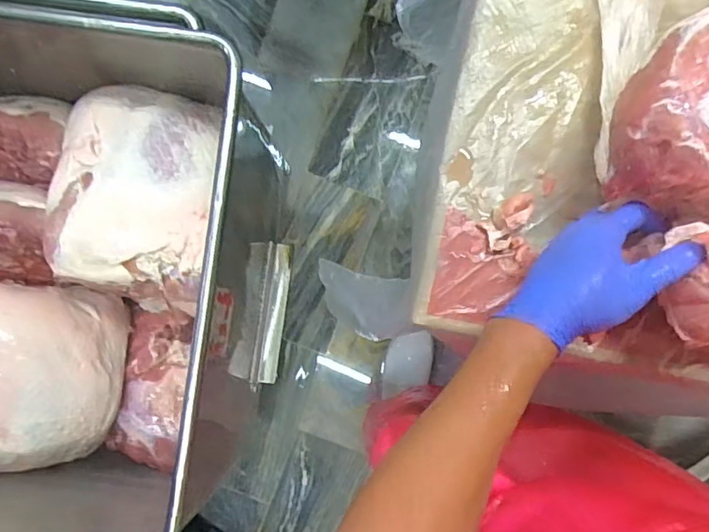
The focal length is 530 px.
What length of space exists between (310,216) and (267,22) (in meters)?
0.437

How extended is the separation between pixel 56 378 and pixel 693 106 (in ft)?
2.708

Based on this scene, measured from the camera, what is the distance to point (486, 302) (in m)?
0.516

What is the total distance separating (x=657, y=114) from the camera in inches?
15.19

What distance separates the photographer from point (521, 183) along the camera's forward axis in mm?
523

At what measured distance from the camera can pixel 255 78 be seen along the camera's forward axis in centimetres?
126.5

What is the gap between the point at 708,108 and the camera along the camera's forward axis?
369mm

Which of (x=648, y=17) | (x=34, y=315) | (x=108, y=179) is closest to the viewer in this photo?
(x=648, y=17)

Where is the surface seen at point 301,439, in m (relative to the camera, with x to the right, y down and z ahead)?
(-0.129, 0.424, 1.269)

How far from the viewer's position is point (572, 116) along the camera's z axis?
1.705 feet

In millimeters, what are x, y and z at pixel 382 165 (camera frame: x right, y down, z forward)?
(64, -229, 1251)

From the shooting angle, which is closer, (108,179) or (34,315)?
(108,179)

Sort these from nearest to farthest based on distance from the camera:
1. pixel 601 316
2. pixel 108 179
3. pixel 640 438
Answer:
pixel 601 316, pixel 108 179, pixel 640 438

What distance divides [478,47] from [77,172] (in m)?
0.512

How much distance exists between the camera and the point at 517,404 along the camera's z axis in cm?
36.9

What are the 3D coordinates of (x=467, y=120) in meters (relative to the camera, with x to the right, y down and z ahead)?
(0.110, -0.140, 0.525)

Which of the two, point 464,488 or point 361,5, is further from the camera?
point 361,5

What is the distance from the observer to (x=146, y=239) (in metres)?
0.711

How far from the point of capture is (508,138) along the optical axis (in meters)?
0.524

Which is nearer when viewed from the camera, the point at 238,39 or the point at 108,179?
the point at 108,179

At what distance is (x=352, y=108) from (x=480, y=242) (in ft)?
2.686

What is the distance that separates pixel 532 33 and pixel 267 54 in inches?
33.90

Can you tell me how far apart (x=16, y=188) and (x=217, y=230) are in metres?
0.340
